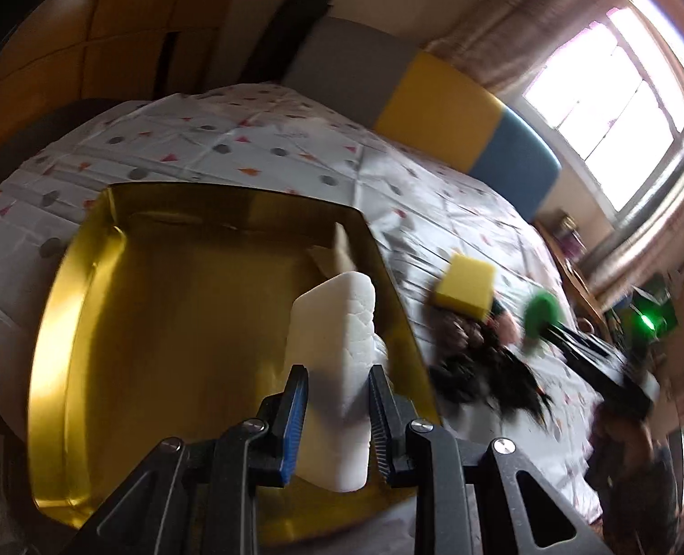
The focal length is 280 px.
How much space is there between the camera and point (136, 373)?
15.2cm

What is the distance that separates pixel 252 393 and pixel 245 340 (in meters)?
0.04

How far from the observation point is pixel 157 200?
0.730ft

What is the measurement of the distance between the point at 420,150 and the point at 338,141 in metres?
0.48

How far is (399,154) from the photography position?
2.077ft

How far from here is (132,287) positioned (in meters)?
0.19

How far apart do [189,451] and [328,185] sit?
40.0 cm

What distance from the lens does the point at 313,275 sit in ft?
0.92

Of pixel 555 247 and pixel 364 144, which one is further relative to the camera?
pixel 555 247

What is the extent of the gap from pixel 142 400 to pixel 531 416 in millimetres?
470

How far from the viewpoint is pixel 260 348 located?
8.23 inches

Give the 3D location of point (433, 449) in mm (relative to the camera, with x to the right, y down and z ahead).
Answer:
(25, 45, 61)

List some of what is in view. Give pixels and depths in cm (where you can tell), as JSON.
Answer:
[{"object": "gold-lined shallow box", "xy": [72, 300]}, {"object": "white quilted foam block", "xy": [338, 345], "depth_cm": 12.4}, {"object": "black hairpiece", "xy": [492, 381], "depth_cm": 27.1}]

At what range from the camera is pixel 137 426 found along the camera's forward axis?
5.10 inches

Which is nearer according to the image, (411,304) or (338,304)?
(338,304)

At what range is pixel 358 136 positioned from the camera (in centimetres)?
60.0

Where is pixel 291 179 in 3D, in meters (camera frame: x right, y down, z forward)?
(-0.072, -0.144, 0.383)

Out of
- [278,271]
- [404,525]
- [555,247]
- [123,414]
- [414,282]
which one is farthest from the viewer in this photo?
[555,247]
